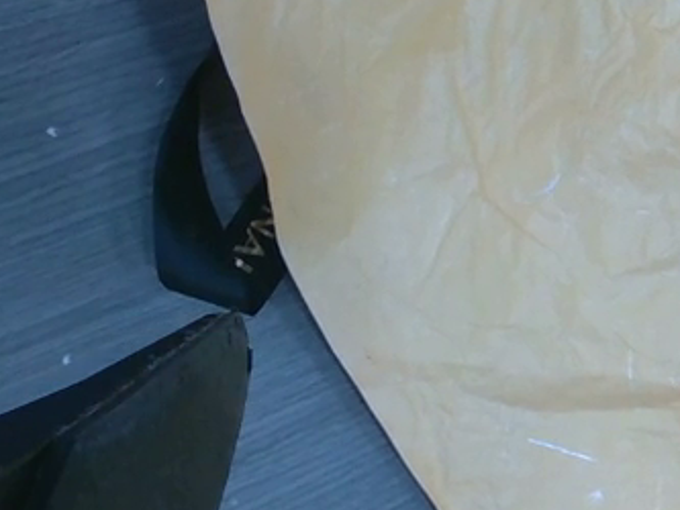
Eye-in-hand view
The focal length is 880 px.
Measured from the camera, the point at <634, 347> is 34.4 centimeters away.
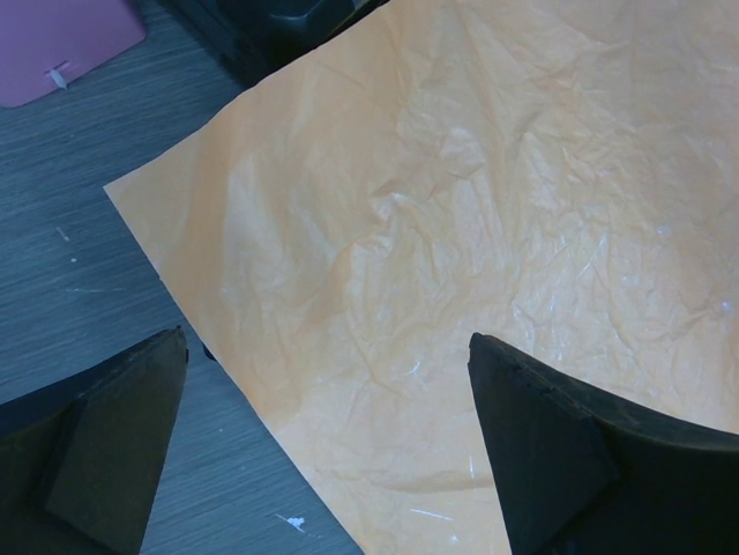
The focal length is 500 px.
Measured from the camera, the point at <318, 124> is 26.8 centimeters away.
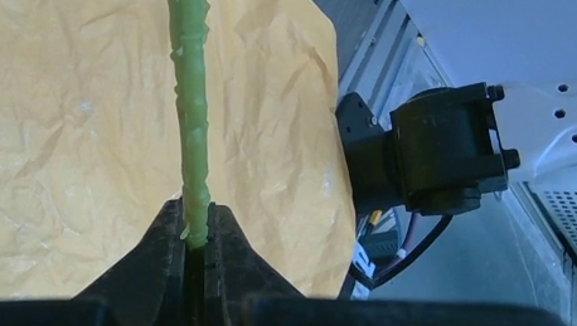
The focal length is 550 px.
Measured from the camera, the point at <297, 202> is 40.5 centimeters away.
